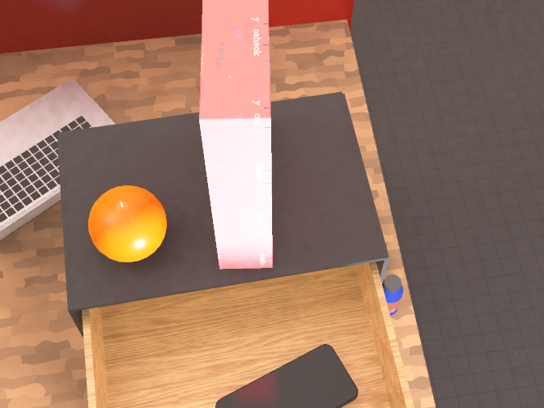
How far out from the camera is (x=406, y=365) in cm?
150.9

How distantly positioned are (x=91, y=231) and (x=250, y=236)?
0.561ft

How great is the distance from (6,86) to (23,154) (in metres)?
0.195

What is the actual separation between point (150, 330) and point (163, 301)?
4.1cm

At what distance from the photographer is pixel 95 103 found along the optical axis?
1.786 meters

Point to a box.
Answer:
[237,129]

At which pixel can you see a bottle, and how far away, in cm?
[393, 292], 148.1 cm

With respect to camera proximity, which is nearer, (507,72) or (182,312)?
(182,312)

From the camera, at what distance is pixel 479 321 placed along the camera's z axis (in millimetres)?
2336

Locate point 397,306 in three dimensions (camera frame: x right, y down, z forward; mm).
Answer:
(231, 188, 1536)

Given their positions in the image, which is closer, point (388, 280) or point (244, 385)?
point (244, 385)

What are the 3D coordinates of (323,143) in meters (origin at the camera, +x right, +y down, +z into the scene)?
(0.062, -0.073, 1.011)

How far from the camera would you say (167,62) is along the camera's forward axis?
1.855 metres

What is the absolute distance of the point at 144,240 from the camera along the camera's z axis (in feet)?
2.900

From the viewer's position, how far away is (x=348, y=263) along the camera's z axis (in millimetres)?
932

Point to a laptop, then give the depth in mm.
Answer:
[16,162], 1712 mm

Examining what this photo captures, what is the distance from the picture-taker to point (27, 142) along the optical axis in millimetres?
1737

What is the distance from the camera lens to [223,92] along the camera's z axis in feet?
2.281

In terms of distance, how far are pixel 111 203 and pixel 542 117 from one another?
82.33 inches

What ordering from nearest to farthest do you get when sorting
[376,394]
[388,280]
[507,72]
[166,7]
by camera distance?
1. [376,394]
2. [388,280]
3. [166,7]
4. [507,72]
